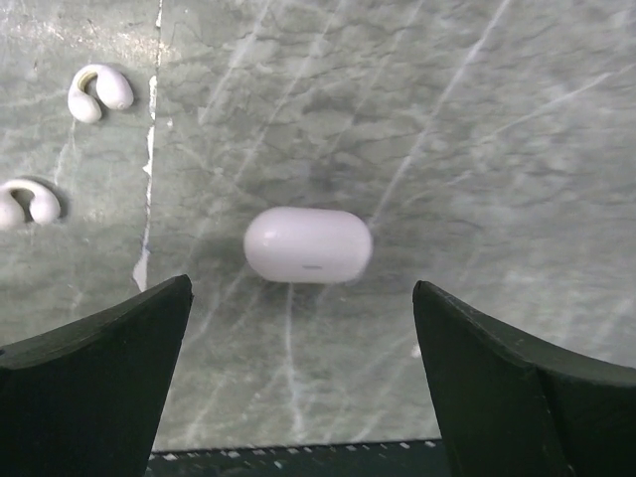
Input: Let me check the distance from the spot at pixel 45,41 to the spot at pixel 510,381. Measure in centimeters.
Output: 21 centimeters.
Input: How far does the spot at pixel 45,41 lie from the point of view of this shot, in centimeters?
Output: 17 centimeters.
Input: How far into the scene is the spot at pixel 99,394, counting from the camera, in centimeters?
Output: 9 centimeters.
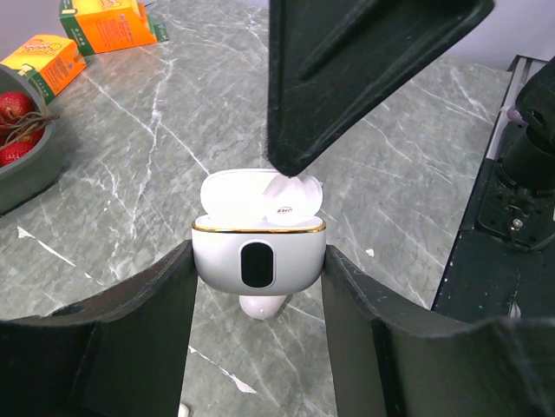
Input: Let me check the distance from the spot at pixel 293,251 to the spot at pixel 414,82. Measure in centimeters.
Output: 51 centimeters.
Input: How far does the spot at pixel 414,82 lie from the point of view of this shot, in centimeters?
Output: 53 centimeters.
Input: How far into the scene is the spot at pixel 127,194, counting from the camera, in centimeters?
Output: 41 centimeters.
